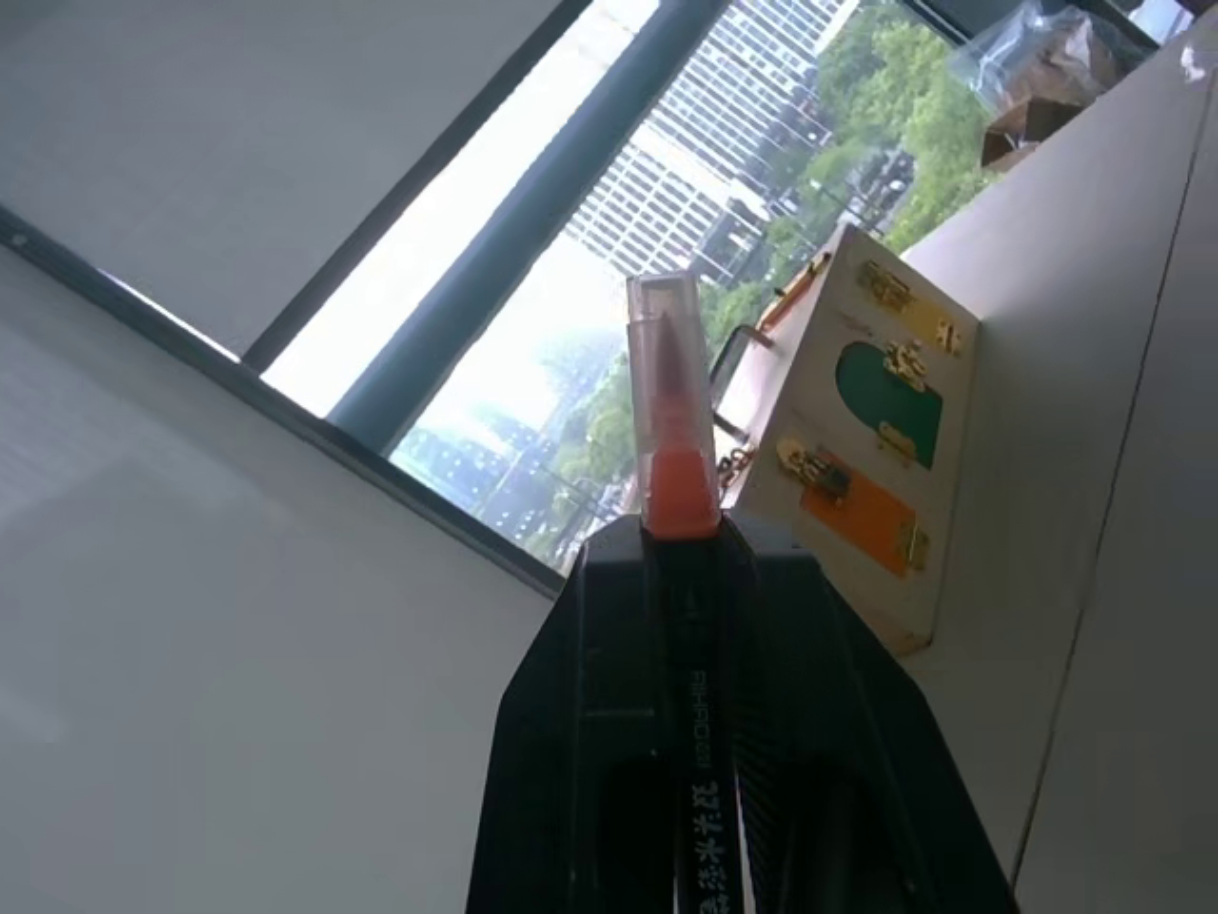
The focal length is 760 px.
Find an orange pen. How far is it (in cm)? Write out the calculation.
Position in the image: (670, 385)
Edge pixels: (660, 276), (683, 540)
Apparent span = sqrt((683 - 660)^2 + (540 - 276)^2) = 265 px
Real span ≈ 3.5 cm
Depth = focal length * real span / apparent span = 760 * 3.5 / 265 = 10.0 cm
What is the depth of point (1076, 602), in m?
0.29
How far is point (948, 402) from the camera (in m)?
0.45
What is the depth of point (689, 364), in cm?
9.6
